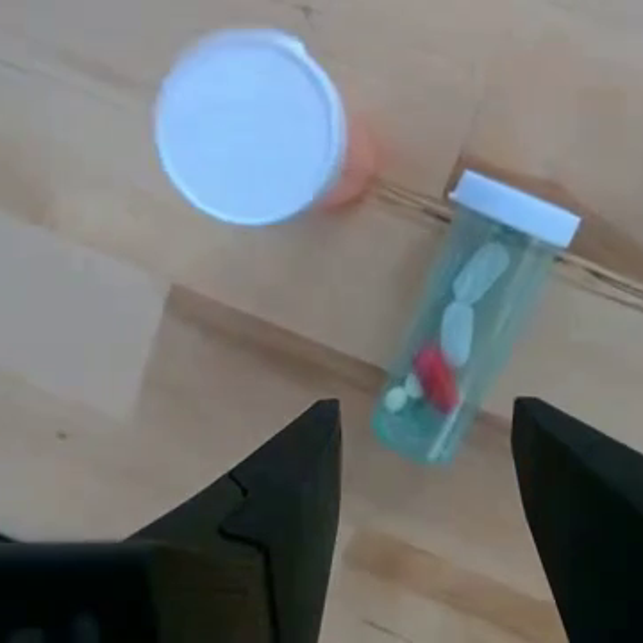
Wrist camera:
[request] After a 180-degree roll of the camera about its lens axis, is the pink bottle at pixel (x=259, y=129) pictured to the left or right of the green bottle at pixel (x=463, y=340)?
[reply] right
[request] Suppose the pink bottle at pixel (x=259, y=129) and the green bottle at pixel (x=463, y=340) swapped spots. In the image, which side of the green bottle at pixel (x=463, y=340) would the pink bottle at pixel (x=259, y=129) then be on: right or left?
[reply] right
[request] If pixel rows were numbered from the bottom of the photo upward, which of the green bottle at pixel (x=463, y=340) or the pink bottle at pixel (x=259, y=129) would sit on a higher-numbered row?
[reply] the pink bottle
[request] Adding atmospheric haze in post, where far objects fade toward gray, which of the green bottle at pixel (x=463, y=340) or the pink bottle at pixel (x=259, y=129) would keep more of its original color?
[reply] the pink bottle
